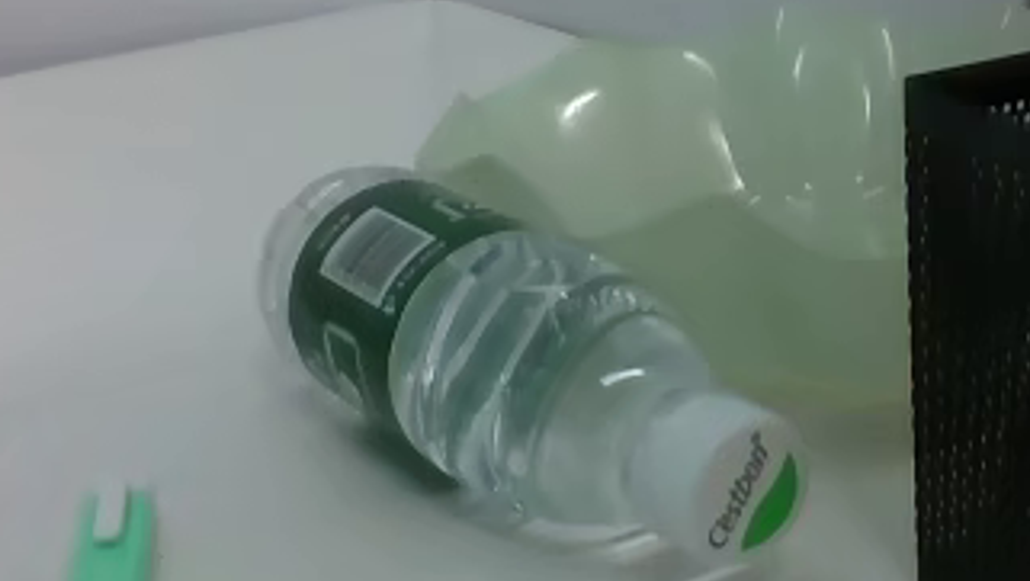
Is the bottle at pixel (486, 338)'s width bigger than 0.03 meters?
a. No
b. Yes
b
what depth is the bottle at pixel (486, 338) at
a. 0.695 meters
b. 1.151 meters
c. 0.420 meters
c
